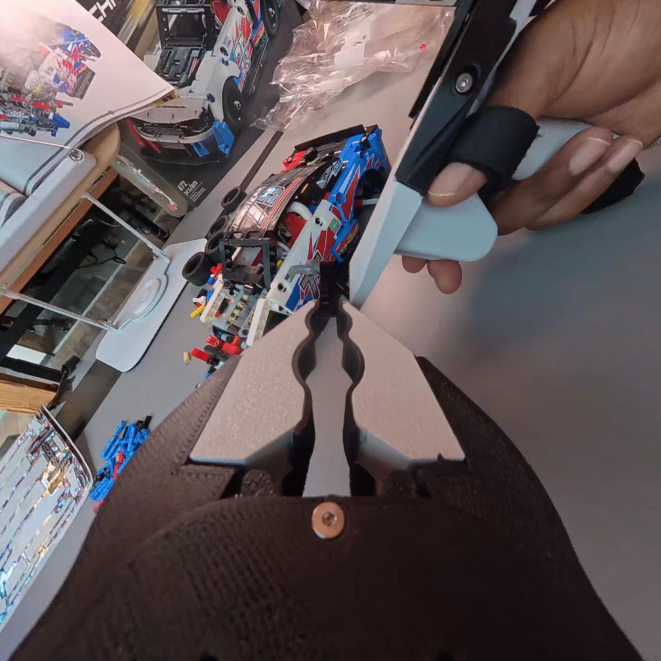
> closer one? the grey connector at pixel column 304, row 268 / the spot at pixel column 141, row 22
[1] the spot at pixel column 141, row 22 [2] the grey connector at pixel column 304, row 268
[2] the grey connector at pixel column 304, row 268
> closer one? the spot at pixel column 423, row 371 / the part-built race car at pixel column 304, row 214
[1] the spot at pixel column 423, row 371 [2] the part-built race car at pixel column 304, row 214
[1] the spot at pixel column 423, row 371
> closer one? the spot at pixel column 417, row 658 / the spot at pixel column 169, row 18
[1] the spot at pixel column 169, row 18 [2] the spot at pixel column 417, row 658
[2] the spot at pixel column 417, row 658
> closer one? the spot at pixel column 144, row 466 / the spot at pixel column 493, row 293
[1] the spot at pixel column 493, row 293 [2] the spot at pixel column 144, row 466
[2] the spot at pixel column 144, row 466
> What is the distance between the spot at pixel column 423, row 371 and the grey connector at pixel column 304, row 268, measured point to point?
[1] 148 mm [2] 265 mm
[1] 148 mm
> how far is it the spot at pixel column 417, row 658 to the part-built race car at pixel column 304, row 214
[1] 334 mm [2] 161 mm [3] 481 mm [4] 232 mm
[4] 232 mm
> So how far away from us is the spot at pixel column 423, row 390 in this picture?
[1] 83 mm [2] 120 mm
[1] 83 mm
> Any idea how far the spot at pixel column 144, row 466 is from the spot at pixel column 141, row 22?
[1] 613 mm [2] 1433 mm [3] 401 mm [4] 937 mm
[1] 613 mm
